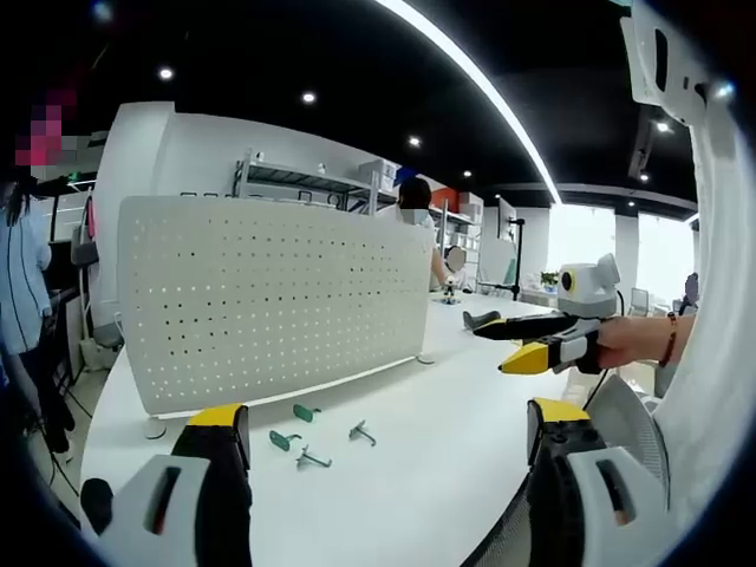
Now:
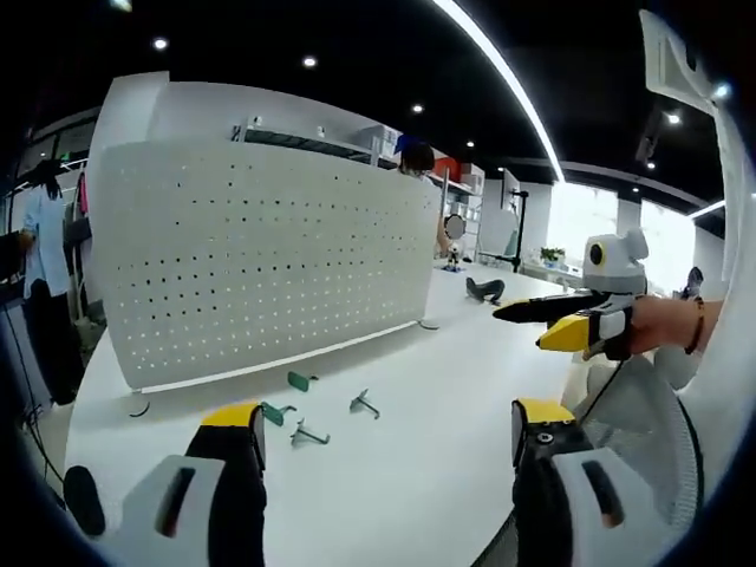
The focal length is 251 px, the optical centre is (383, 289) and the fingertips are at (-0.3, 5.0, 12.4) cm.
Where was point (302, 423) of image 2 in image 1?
[306, 449]
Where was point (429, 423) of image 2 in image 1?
[422, 450]
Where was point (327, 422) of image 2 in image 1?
[329, 449]
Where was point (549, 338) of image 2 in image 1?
[513, 362]
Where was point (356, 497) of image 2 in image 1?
[353, 512]
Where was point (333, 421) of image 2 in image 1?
[335, 448]
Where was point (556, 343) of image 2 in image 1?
[520, 367]
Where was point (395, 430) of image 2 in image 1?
[391, 457]
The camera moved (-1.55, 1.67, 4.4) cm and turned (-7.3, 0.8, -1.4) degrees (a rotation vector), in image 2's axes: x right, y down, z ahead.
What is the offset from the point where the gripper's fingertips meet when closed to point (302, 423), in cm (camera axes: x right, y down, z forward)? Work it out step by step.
Same point in image 1: (306, 449)
Lens distortion: too large to triangulate
Depth ~ 28.3 cm
Right of the camera ~ -10.8 cm
Down from the camera ~ 17.7 cm
From the fingertips = (right, down, depth) - fingertips = (-10.8, 17.7, 28.3) - (-0.3, 5.0, 12.4) = (-10.5, 12.7, 15.9) cm
Would the fingertips close on that exact spot? no
